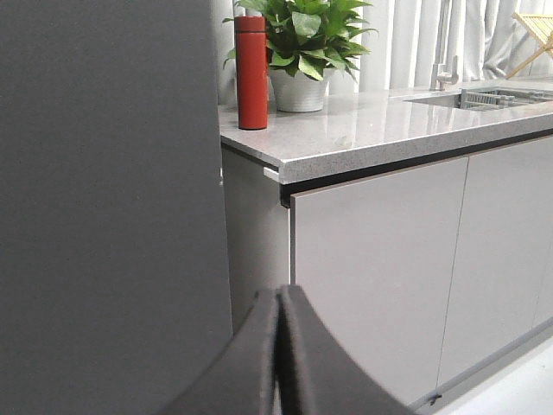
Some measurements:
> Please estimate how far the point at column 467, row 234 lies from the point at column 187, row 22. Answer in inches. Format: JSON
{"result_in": 35}
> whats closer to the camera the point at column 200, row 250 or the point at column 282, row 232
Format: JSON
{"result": "point at column 200, row 250"}
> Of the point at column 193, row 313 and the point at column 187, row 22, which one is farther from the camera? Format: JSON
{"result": "point at column 193, row 313"}
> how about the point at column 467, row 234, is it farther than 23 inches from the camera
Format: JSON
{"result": true}
